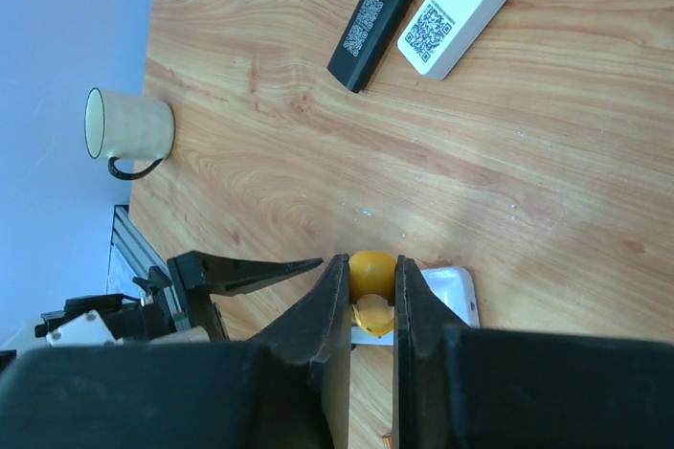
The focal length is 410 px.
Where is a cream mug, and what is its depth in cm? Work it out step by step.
Location: (130, 129)
Edges: (84, 129), (173, 145)
Apparent span = √((173 − 84)² + (145 − 129)²) = 90 px
Real span ≈ 11.3 cm
Depth = focal length × real span / apparent span = 410 × 11.3 / 90 = 51.5 cm
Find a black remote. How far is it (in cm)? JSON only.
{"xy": [371, 28], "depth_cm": 28.6}
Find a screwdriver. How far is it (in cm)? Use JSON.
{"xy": [373, 277], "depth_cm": 13.0}
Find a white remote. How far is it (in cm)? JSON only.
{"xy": [453, 18], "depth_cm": 23.5}
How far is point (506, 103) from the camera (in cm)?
23.6
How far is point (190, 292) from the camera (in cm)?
23.5
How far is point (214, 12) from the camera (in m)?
0.47
